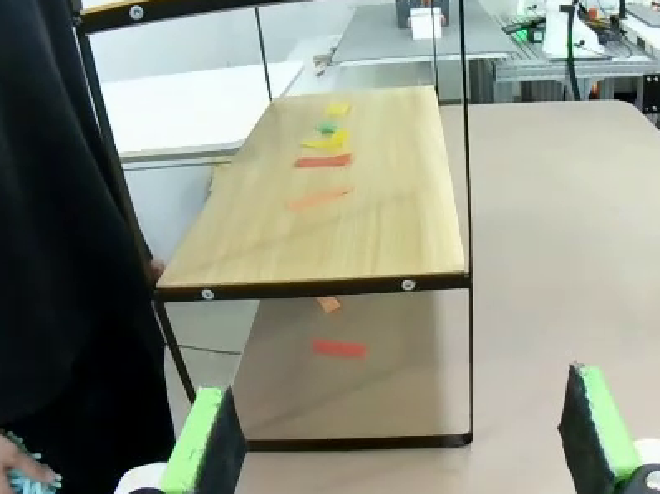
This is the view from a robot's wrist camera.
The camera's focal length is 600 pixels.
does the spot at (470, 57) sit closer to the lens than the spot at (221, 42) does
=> Yes
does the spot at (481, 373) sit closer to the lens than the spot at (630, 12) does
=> Yes
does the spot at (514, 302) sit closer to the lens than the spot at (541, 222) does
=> Yes
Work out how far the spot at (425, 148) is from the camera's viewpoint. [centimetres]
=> Approx. 52.8 centimetres
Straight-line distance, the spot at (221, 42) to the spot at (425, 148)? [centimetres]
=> Approx. 228.7 centimetres
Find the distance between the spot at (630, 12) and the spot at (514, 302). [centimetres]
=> Approx. 219.8 centimetres
